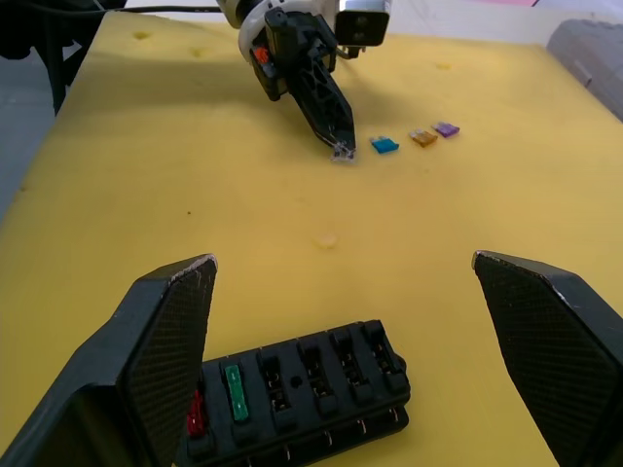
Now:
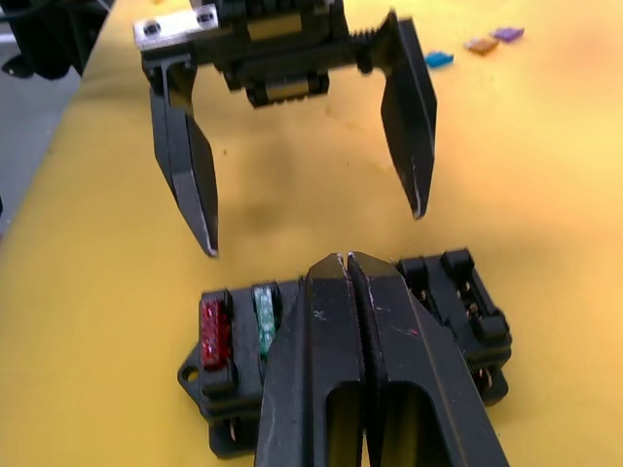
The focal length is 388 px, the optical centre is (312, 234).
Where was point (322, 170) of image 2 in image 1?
[273, 241]
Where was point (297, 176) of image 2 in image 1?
[251, 244]
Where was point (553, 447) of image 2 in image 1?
out of view
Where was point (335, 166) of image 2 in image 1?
[285, 238]
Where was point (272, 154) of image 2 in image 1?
[232, 219]
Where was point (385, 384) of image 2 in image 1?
on the gripper
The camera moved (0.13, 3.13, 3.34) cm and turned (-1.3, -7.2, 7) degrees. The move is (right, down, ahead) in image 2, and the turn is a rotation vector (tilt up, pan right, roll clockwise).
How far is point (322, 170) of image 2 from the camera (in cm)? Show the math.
In image 1: (273, 241)
Lens distortion: small
Corrected for the turn = (273, 241) rotated by (1.3, 7.2, -7) degrees = (322, 234)
Shift in y = 234 - 170 = 64 px
Pixels from centre = 234 - 234 = 0 px
Depth = (focal length * move down - pixels from centre * move ahead) / shift = (388 * 3.13 - 0 * 3.34) / 64 = (1214.44 - 0) / 64 = 1214.44 / 64 = 19.0 cm
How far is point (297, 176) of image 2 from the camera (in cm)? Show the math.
In image 1: (251, 244)
Lens distortion: small
Corrected for the turn = (251, 244) rotated by (1.3, 7.2, -7) degrees = (301, 239)
Shift in y = 239 - 176 = 63 px
Pixels from centre = 239 - 234 = 5 px
Depth = (focal length * move down - pixels from centre * move ahead) / shift = (388 * 3.13 - 5 * 3.34) / 63 = (1214.44 - 16.7) / 63 = 1197.74 / 63 = 19.0 cm
